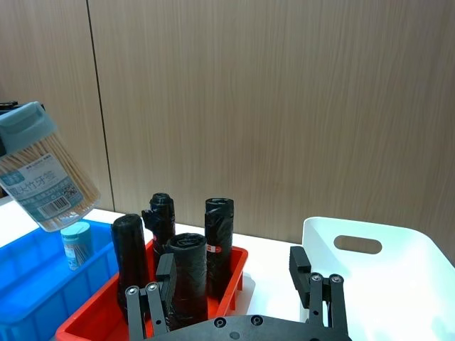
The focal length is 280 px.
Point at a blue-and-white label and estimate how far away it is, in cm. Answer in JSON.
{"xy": [41, 186], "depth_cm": 18.0}
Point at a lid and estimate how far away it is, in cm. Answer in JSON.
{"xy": [24, 124], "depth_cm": 17.1}
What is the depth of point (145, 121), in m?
0.652
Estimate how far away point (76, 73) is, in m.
0.666
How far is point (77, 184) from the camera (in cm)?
19.9
